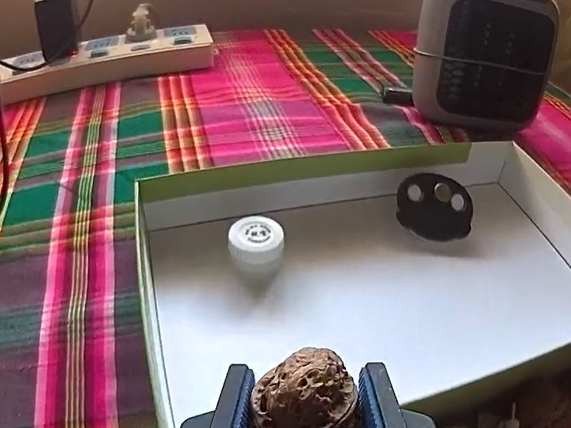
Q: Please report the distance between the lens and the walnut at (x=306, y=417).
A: 97 mm
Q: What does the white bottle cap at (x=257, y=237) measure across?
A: 25 mm
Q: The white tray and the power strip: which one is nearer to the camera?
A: The white tray
